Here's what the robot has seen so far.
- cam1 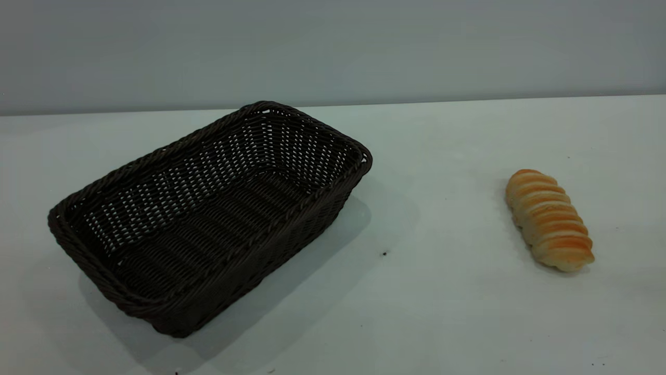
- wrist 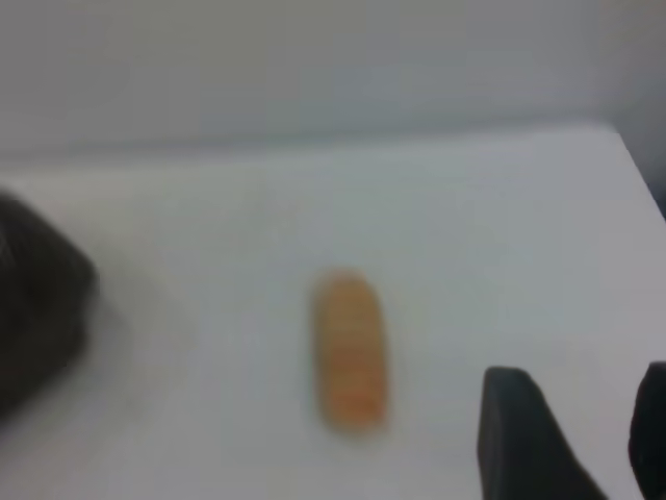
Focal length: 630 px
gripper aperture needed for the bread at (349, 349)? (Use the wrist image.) About 60 mm.
